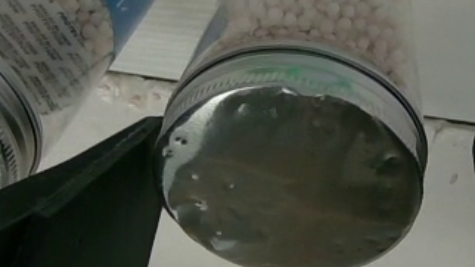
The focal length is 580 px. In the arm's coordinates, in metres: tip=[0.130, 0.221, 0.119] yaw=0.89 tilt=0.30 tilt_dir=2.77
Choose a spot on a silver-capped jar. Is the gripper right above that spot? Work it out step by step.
Silver-capped jar: at (292, 157)
Where the gripper would land: (319, 130)
Error right in the picture ≈ -0.003 m
Error up in the picture ≈ 0.018 m (as if seen from straight overhead; perspective puts the point's pixel below the landing spot)
Picture right, in the arm's axes = (cos(yaw), sin(yaw)) = (cos(0.89), sin(0.89)) = (0.629, 0.777)
Picture up, in the arm's axes = (-sin(yaw), cos(yaw)) = (-0.777, 0.629)
Move = error right · picture right + error up · picture up = -0.003 · (0.629, 0.777) + 0.018 · (-0.777, 0.629) = (-0.016, 0.009) m
Goal = tip + move = (0.130, 0.221) + (-0.016, 0.009) = (0.114, 0.230) m
Distance to move = √((-0.016)² + 0.009²) = 0.018 m
Lined up (within 0.02 m)? 0.018 < 0.02, so yes
